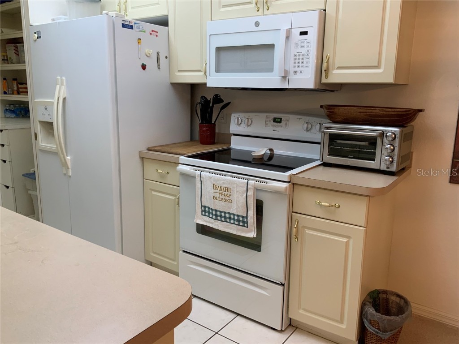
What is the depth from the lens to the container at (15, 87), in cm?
447.5
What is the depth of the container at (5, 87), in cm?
462.2
